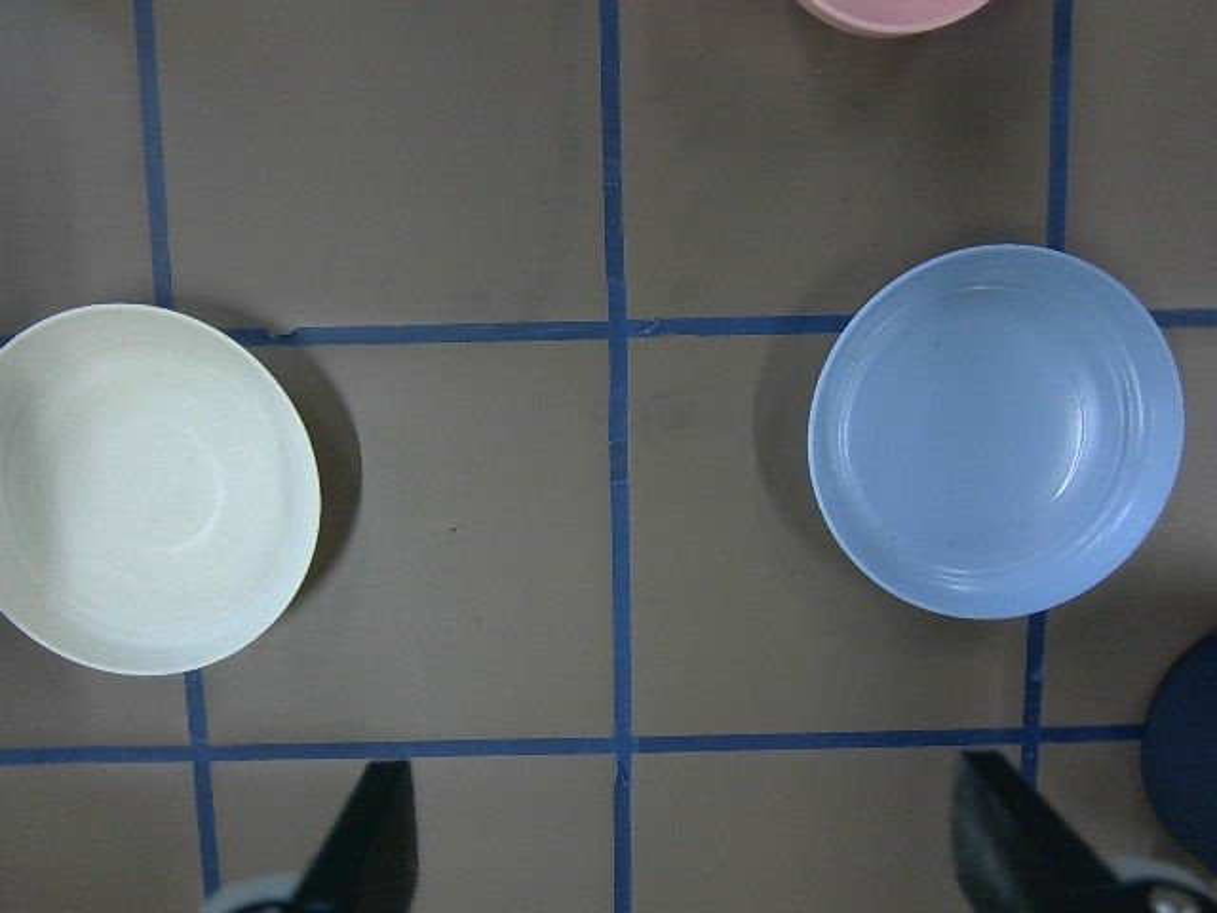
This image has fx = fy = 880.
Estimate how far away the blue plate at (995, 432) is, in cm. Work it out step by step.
Real span ≈ 19.8 cm
Opposite edges: (809, 431), (1181, 431)
Span in the image = 1181 - 809 = 372 px
Depth = focal length · real span / span in the image = 880 · 19.8 / 372 = 46.8 cm
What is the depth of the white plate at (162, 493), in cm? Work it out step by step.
Real span ≈ 19.9 cm
Opposite edges: (159, 309), (159, 672)
Span in the image = 672 - 309 = 363 px
Depth = focal length · real span / span in the image = 880 · 19.9 / 363 = 48.2 cm
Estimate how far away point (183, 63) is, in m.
0.468
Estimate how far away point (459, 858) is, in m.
0.526
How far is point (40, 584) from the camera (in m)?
0.493
